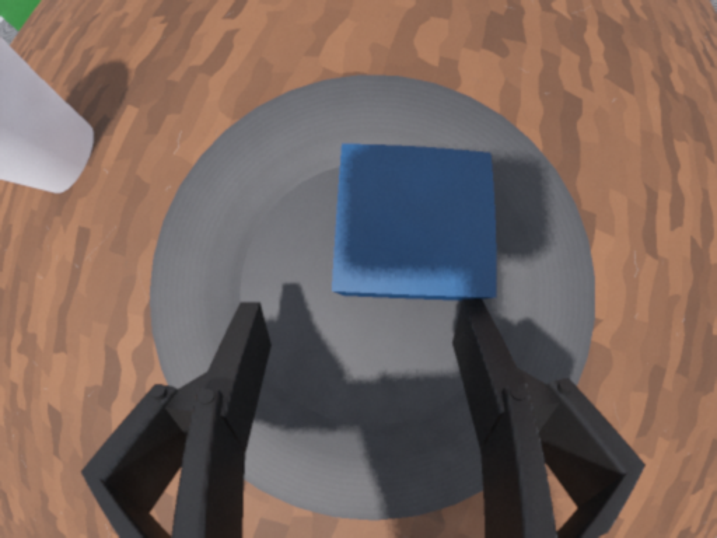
What is the depth value of the surface at (384, 126)?
A. 74 mm
B. 287 mm
C. 38 mm
D. 146 mm
D.
Which of the two, the plate at (357, 360) or the block at (415, 223), is further from the camera?
A. the block
B. the plate
B.
how far the block at (415, 223) from the plate at (357, 360)
A. 98 mm
B. 65 mm
B.
How far do you reckon the surface at (160, 4) is from the cup at (38, 129)?
A. 157 mm
B. 390 mm
C. 99 mm
D. 247 mm
A.
Estimate the camera's range to the cup at (38, 129).
A. 29 mm
B. 58 mm
C. 117 mm
C.
Can you tell if the surface at (207, 241) is closer to the camera than the surface at (167, 87)?
A. No
B. Yes
B.
Which one is more in the foreground, the surface at (160, 4) or the surface at (698, 119)?
A. the surface at (160, 4)
B. the surface at (698, 119)
B.
